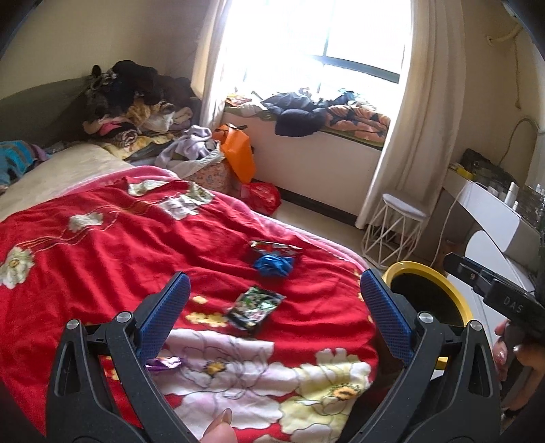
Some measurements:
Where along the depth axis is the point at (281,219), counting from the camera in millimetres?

1538

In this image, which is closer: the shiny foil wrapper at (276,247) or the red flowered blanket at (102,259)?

red flowered blanket

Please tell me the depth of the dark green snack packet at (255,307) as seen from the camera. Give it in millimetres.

264

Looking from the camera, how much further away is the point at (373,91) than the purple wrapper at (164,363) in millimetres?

1519

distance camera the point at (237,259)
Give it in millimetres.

365

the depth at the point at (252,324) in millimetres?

236

